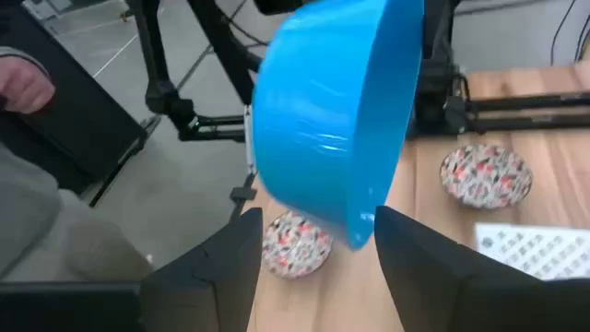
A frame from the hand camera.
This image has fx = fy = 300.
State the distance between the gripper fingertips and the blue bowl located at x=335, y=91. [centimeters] 5
